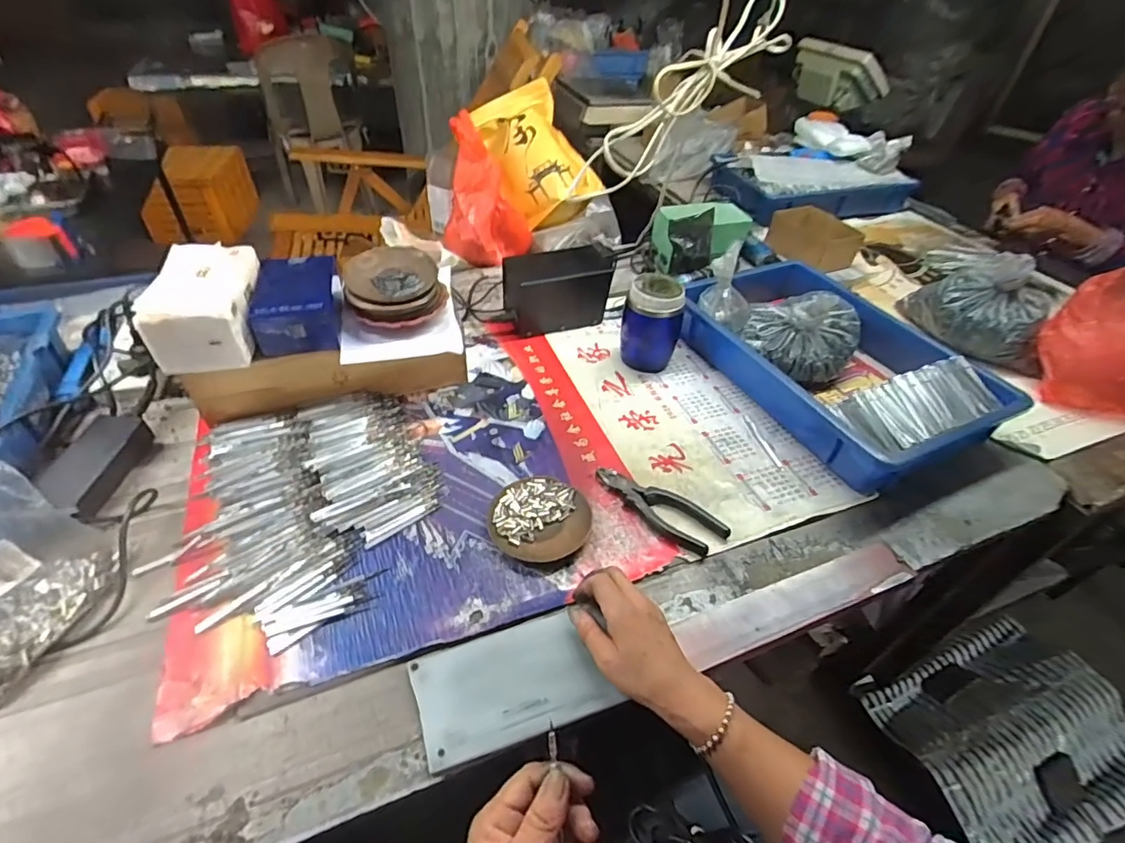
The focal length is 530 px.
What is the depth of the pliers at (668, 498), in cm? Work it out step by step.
Edges: (599, 468), (724, 539)
Real size across the view ≈ 17.0 cm
Size in pixels = √((724 - 599)² + (539 - 468)²) = 144 px
Depth = focal length × real size / size in pixels = 530 × 17.0 / 144 = 62.6 cm
